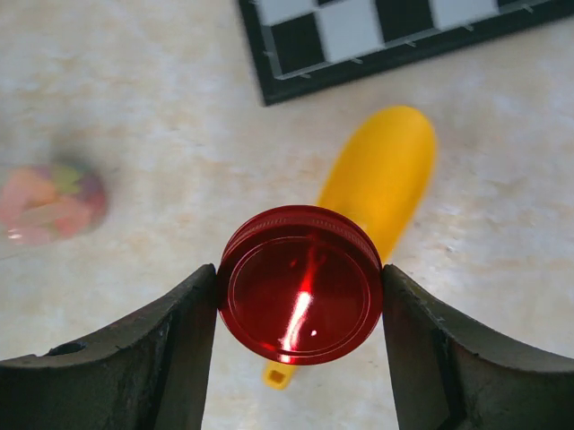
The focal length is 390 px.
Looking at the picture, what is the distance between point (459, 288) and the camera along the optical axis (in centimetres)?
28.1

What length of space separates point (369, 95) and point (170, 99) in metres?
0.15

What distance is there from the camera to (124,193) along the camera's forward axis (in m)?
0.33

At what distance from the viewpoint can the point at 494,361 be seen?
61 millimetres

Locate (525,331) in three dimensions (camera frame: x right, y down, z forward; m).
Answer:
(0.178, 0.087, 0.275)

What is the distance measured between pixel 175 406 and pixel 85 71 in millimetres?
309

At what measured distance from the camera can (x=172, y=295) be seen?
11.1cm

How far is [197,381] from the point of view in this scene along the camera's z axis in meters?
0.11

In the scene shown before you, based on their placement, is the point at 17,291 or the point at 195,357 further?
the point at 17,291

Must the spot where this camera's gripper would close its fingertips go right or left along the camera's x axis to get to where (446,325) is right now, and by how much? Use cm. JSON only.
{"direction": "right", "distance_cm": 3.0}

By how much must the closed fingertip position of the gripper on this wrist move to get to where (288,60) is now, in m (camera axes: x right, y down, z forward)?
(-0.005, -0.126, 0.114)

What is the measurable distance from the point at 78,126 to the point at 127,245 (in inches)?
4.14

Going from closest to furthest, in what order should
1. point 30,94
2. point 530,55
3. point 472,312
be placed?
point 530,55 → point 472,312 → point 30,94

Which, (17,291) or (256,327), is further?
(17,291)

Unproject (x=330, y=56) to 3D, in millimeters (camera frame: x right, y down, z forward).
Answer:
(29, -105, 256)

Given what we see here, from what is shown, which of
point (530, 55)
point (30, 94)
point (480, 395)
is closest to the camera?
point (480, 395)

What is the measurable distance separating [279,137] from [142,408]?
0.24 m

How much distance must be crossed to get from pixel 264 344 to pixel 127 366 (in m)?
0.08

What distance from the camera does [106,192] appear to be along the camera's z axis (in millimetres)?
334

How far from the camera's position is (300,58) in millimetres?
261

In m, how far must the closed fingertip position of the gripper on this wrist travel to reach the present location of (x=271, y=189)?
0.16

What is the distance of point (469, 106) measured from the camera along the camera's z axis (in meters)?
0.26

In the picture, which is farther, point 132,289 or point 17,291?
point 17,291

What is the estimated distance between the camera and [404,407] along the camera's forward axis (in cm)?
10.9

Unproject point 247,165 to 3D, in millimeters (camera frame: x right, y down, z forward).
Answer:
(-30, -38, 303)

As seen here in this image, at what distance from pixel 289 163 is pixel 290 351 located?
17.4 centimetres

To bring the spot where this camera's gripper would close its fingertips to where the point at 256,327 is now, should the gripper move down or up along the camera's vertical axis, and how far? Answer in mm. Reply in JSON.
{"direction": "down", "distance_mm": 20}
